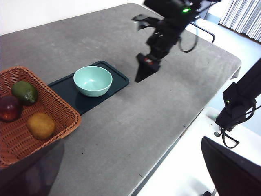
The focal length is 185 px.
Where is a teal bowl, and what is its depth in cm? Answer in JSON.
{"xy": [92, 80], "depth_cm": 64.5}
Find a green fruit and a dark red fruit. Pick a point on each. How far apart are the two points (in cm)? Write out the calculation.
Green fruit: at (24, 92), depth ≈ 50.2 cm
Dark red fruit: at (9, 108), depth ≈ 46.0 cm
Gap in the image plane ≈ 4.4 cm
Depth gap = 50.2 - 46.0 = 4.2 cm
Straight-line distance = √(gap in the image plane² + depth gap²) = √(4.4² + 4.2²) = 6.1 cm
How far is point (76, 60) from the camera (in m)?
0.729
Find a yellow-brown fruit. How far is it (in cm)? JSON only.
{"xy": [41, 125], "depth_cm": 45.0}
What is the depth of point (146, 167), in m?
0.481
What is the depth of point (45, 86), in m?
0.524
